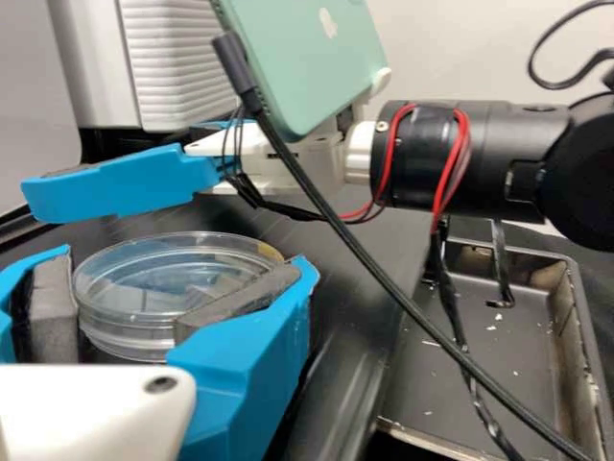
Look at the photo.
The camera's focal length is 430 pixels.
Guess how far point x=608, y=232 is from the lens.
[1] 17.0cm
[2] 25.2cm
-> 1
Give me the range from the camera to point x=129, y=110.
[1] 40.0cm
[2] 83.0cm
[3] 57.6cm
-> 1
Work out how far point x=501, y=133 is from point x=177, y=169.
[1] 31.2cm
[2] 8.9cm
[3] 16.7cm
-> 3
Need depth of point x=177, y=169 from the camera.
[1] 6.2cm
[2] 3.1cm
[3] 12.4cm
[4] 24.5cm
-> 4
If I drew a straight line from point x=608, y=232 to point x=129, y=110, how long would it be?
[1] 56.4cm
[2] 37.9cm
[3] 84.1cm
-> 2
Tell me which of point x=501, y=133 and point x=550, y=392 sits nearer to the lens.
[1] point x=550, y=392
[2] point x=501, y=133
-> 2
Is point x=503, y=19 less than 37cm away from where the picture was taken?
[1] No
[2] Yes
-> 1
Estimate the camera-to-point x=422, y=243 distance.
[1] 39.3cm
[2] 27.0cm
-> 2
